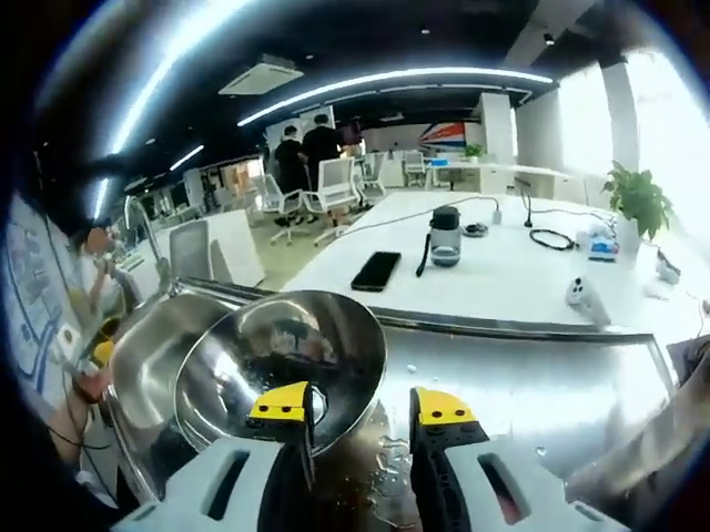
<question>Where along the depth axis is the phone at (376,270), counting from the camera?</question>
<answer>Close to 0.524 m.</answer>
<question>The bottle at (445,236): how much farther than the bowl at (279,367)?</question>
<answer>The bottle at (445,236) is 0.251 m farther back.</answer>
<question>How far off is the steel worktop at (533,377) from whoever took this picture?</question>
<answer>Its depth is about 0.192 m.</answer>
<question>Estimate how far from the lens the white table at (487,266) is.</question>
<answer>It's about 0.491 m away.</answer>
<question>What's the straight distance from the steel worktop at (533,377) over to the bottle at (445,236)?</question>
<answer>Straight line: 0.346 m.</answer>
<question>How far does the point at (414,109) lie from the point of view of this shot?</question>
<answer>I'd estimate 4.354 m.</answer>
